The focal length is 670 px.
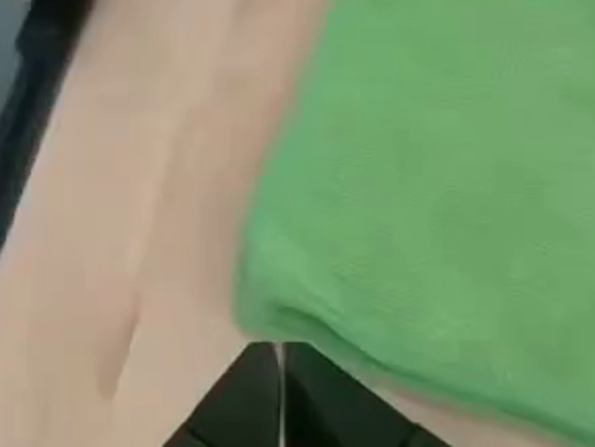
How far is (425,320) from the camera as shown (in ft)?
0.611

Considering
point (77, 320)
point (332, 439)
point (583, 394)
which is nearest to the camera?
point (332, 439)

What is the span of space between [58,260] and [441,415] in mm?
126

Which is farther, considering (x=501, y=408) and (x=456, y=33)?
(x=456, y=33)

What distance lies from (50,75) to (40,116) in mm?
16

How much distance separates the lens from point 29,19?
23.9 centimetres

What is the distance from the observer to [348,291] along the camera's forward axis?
0.630ft

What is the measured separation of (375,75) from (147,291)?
9.7 centimetres

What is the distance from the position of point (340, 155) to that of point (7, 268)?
11.5cm

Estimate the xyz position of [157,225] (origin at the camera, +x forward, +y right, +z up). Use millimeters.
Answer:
(208, -45, -1)

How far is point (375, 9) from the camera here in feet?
0.711

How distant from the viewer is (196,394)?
0.625ft

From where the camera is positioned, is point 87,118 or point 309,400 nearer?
point 309,400

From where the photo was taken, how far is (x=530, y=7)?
0.682 ft

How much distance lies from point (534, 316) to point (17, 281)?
15.7 centimetres

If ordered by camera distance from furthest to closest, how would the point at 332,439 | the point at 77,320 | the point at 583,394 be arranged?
the point at 77,320 → the point at 583,394 → the point at 332,439

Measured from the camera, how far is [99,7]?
0.237 metres

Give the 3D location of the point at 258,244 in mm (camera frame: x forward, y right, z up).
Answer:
(201, -12, -6)

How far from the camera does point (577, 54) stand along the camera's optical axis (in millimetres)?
201

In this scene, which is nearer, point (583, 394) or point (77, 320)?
point (583, 394)

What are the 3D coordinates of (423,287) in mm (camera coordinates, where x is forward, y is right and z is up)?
(189, 34, -18)

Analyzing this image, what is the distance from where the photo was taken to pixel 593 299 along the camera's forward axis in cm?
18.1

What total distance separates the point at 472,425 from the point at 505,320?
2.9cm
